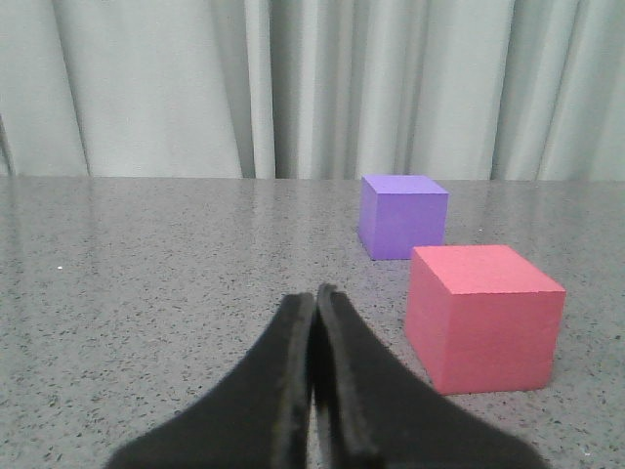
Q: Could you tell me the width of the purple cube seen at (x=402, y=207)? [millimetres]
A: 78 millimetres.
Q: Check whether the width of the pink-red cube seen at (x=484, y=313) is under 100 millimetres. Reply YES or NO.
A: YES.
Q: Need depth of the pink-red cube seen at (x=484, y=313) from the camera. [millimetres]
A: 236 millimetres.
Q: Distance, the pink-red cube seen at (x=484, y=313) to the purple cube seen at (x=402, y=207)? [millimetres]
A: 166 millimetres.
